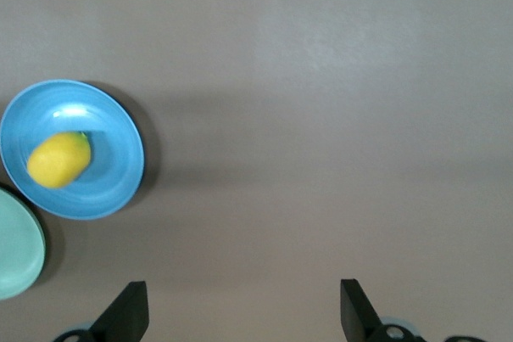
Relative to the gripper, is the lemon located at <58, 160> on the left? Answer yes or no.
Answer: Yes
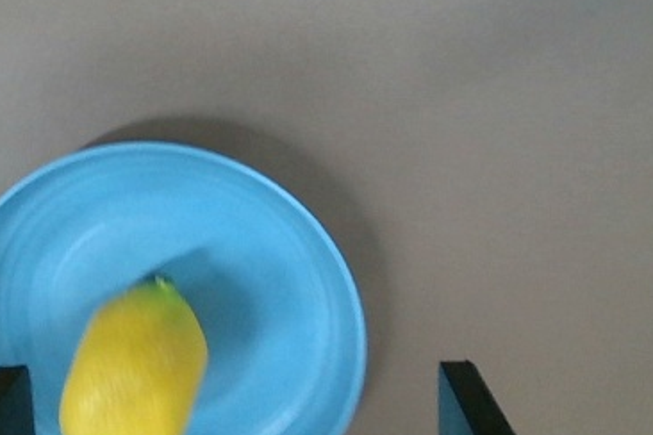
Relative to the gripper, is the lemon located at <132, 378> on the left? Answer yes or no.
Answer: Yes
